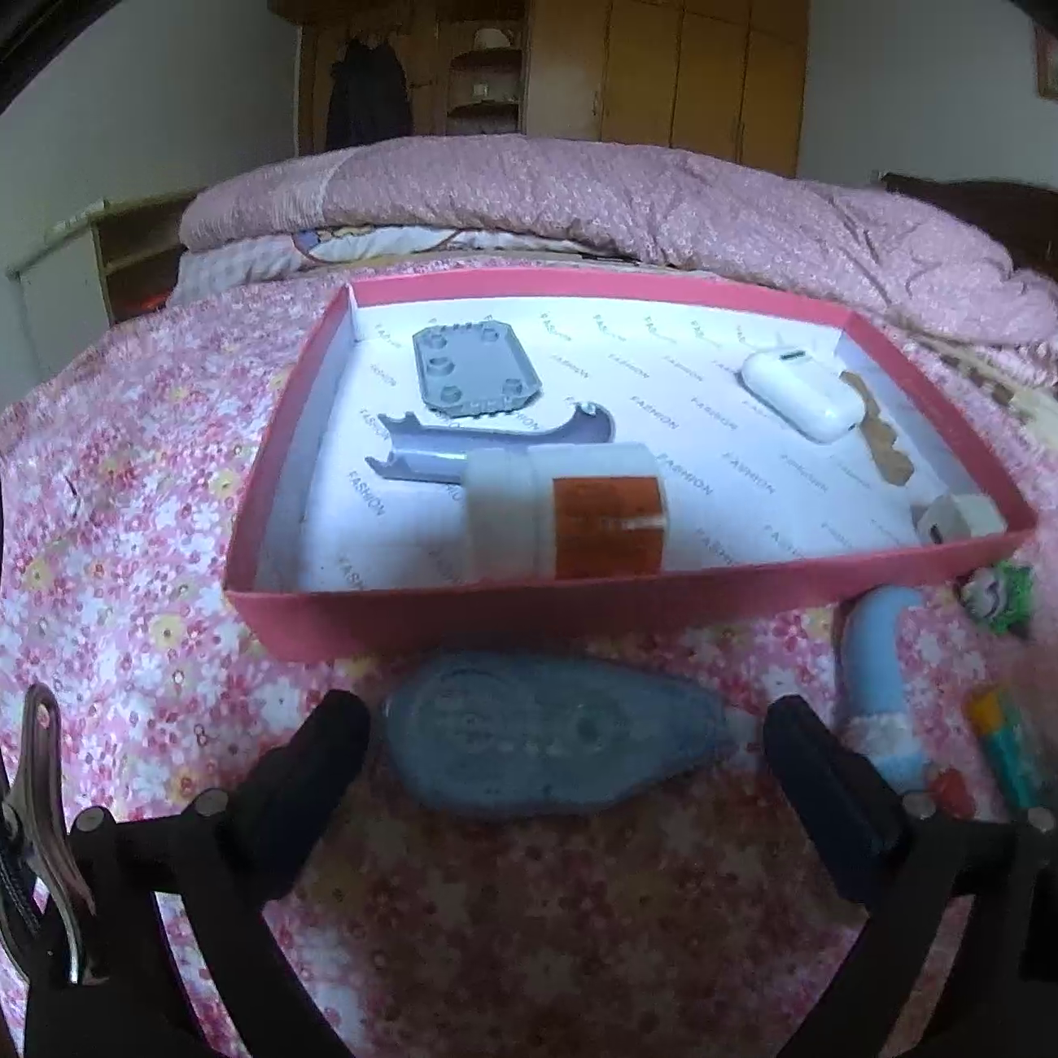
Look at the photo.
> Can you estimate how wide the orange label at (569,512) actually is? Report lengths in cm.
About 2.3 cm.
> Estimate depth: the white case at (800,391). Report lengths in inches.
About 7.3 in.
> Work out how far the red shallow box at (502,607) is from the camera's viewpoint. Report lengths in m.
About 0.102 m.
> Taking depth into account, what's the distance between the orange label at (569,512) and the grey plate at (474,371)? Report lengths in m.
About 0.114 m.
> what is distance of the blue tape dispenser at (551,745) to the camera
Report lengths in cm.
About 9.9 cm.
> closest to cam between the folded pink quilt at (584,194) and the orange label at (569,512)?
The orange label.
